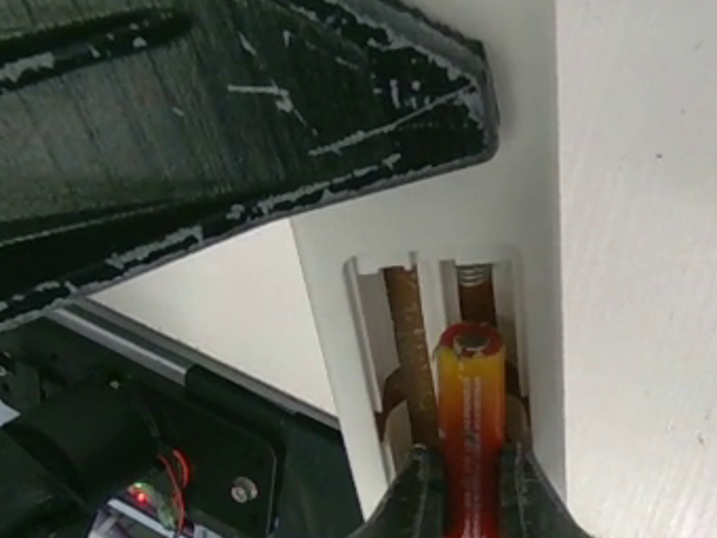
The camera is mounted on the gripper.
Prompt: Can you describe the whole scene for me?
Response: A red and orange battery is held above an open compartment in a white plastic device. A scuffed dark part reaches in from the upper left, and dark equipment with red wires shows at the lower left. The surface around the device is pale.

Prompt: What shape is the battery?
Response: The battery is a cylinder.

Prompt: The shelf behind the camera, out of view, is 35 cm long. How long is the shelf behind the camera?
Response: 35 cm

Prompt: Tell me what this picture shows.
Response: It shows a gripper holding a red-orange battery over the open battery slots of a white device.

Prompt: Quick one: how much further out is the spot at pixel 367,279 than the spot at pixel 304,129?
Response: approx. 23mm

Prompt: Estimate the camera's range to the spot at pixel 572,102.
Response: approx. 326mm

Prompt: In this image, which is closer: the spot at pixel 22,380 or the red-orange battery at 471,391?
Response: the red-orange battery at 471,391

